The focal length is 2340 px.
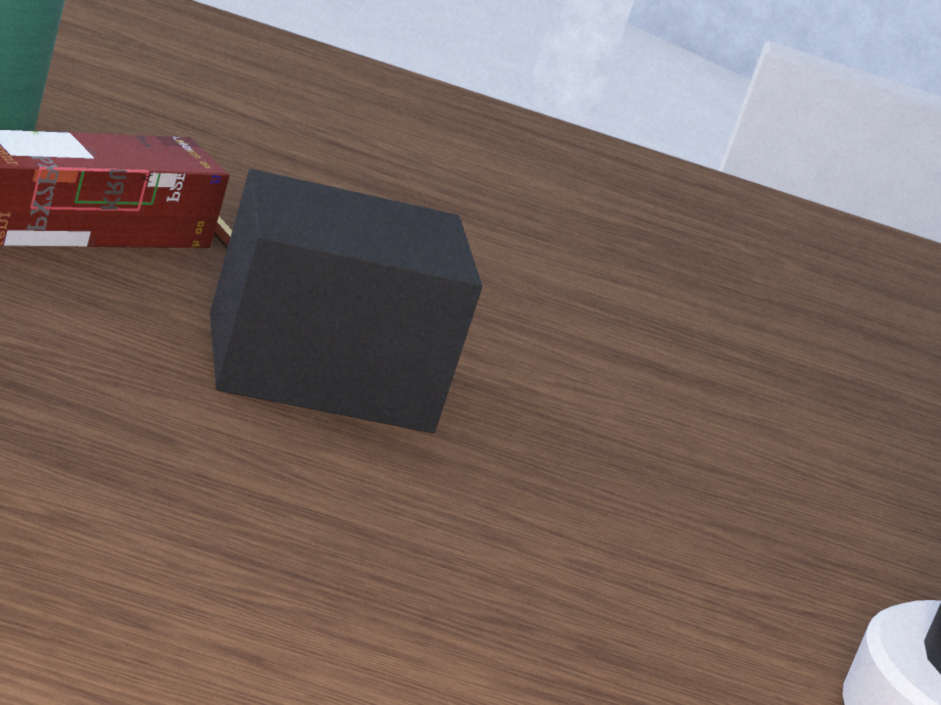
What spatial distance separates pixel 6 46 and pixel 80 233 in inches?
4.20

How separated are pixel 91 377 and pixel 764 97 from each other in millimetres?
1520

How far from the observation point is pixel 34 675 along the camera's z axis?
79.4 cm

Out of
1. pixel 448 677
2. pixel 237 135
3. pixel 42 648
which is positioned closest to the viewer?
pixel 42 648

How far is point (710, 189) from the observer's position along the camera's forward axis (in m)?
1.464

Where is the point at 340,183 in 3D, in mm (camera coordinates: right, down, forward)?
(-71, -93, 1287)

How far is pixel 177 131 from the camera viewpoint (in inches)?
50.61

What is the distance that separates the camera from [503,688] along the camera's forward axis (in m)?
0.873

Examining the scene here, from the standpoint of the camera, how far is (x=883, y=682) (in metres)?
0.902

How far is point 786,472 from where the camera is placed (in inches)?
44.06

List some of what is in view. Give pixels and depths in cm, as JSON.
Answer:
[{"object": "box", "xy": [342, 302], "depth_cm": 101.0}]

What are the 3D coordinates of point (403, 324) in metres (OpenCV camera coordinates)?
(-0.029, -0.012, 1.018)

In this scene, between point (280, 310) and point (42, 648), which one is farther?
point (280, 310)

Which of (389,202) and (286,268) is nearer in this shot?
(286,268)

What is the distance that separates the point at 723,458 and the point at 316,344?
0.712 feet

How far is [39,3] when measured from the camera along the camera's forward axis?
1140 millimetres

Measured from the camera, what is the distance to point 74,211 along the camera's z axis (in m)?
1.100

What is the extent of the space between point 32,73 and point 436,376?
0.282 m
